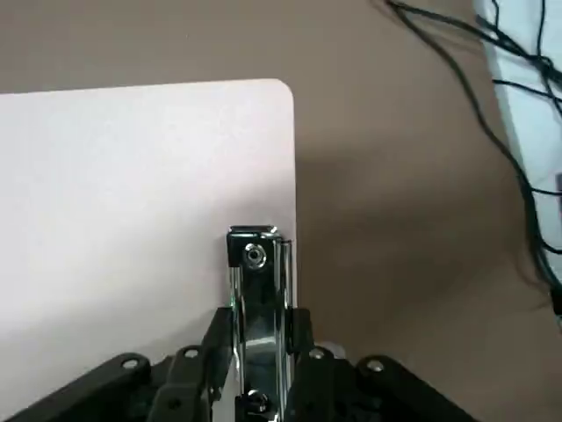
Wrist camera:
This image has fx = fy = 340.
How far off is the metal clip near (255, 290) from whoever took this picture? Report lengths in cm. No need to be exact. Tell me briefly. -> Approximately 14 centimetres.
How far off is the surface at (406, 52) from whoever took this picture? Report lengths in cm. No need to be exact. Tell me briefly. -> Approximately 36 centimetres.
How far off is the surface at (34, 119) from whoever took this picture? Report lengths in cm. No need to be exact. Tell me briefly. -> Approximately 14 centimetres.
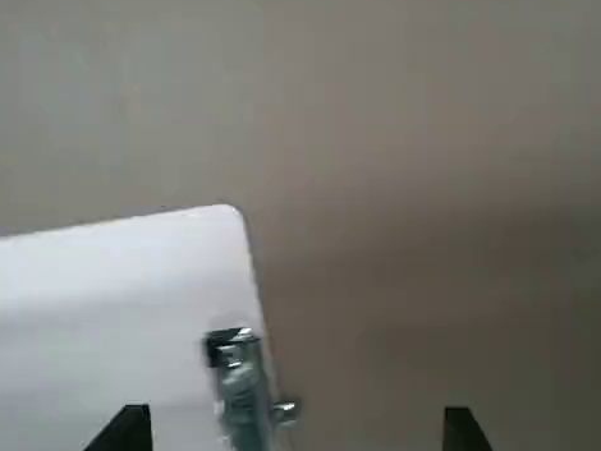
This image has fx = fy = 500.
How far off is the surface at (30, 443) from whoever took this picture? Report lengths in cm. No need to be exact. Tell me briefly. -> Approximately 27 centimetres.
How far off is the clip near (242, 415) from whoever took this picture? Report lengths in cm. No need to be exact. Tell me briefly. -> Approximately 25 centimetres.
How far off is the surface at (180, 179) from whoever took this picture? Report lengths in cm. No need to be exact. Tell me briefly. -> Approximately 24 centimetres.
